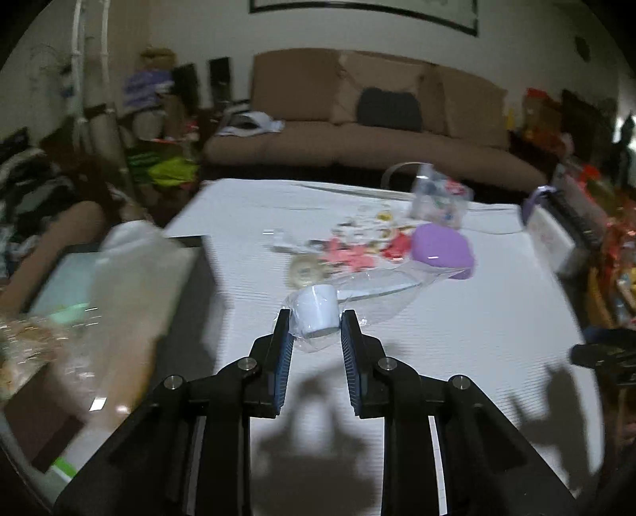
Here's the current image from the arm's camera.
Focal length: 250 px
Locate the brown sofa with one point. (361, 144)
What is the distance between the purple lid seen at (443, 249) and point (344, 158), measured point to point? 28.7 in
